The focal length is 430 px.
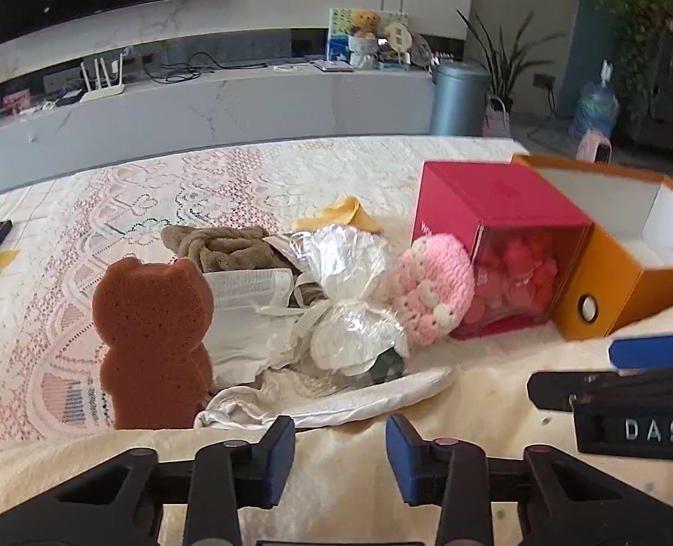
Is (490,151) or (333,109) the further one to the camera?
(333,109)

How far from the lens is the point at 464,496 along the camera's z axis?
73 millimetres

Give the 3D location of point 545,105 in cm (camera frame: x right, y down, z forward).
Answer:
(129.8, -109.2, 235.2)

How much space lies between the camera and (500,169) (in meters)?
0.384

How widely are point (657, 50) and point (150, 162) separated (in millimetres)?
2926

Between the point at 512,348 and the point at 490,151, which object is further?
the point at 490,151

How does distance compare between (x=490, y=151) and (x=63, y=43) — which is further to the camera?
(x=63, y=43)

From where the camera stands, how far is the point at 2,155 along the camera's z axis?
142.6cm

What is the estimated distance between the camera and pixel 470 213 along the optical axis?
1.027ft

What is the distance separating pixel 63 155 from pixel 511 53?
2258 mm

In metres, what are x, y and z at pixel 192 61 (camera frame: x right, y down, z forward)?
(-0.657, -0.997, 1.755)

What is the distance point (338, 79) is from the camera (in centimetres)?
175.4

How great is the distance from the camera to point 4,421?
0.857 ft

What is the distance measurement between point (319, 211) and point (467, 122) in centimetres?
153.1

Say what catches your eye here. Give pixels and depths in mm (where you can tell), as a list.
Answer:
- magenta cube box (500, 209): 317 mm
- limp cream drawstring pouch (333, 405)
- yellow cloth (344, 215)
- brown bear-shaped sponge (154, 341): 246 mm
- open orange cardboard box (644, 278): 276 mm

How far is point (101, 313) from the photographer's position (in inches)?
9.28

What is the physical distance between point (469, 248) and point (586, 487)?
0.846ft

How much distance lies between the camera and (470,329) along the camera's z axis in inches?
14.27
